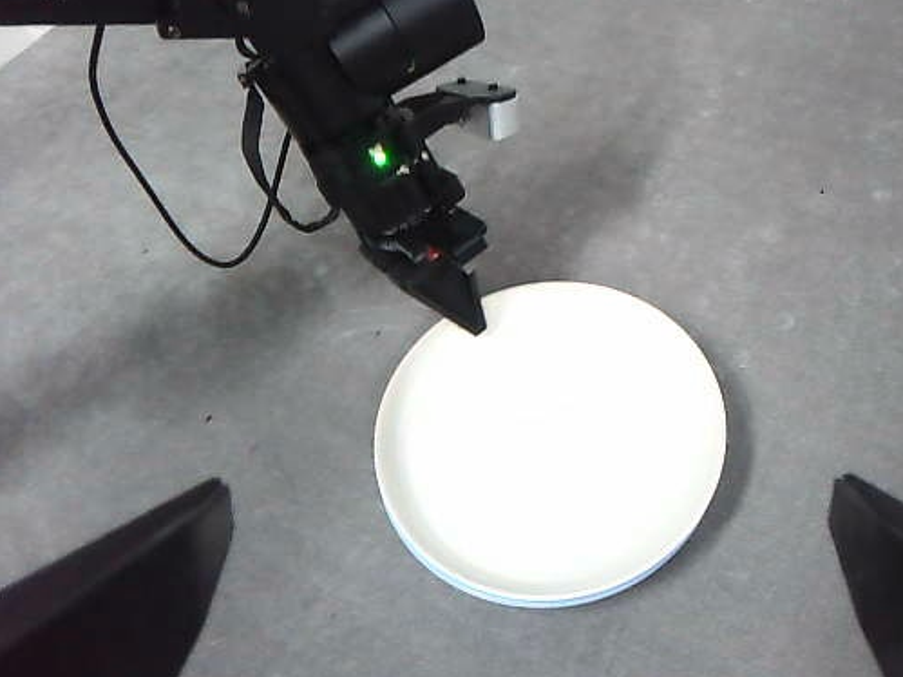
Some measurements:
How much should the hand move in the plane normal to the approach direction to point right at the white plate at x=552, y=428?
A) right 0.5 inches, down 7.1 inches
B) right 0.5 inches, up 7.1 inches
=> A
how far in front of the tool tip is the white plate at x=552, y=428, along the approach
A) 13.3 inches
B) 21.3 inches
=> A
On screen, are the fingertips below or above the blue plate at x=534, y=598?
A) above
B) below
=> A
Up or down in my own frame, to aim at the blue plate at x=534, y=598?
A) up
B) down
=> B
